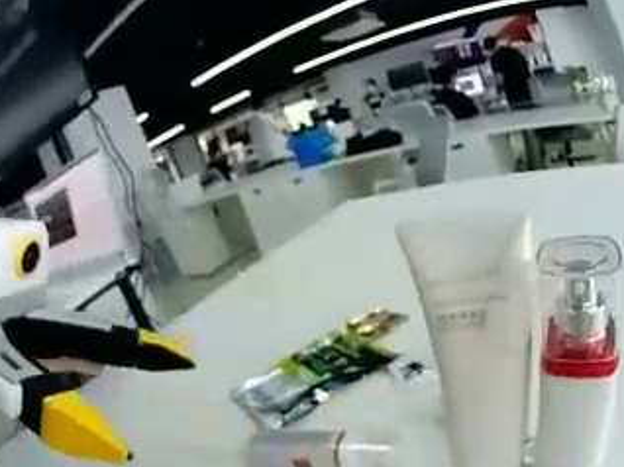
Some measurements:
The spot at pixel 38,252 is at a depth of 23.1cm.
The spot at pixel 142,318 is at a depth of 93.5cm.
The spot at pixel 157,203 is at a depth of 390.0cm.
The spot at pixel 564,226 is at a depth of 60.0cm.
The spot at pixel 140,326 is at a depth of 93.1cm.
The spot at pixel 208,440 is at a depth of 36.4cm.
